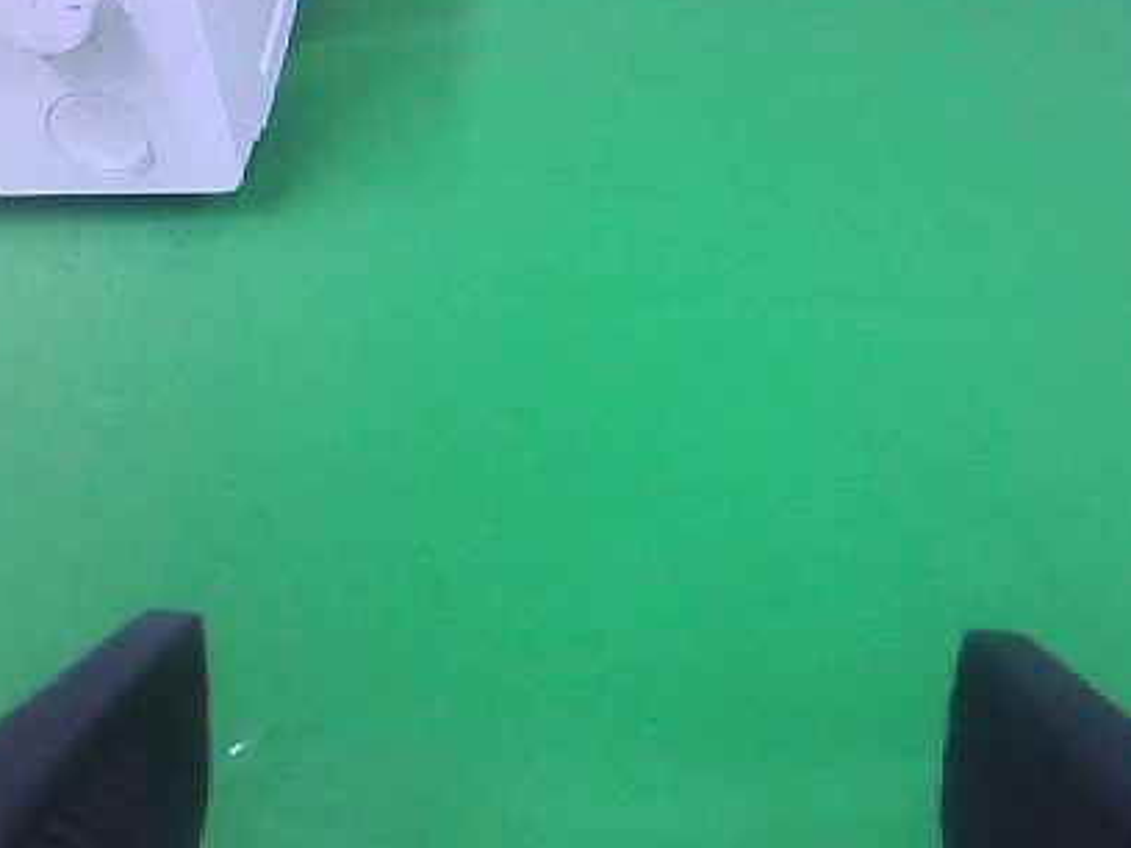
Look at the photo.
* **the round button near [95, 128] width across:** 1.4 inches
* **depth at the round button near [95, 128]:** 19.4 inches
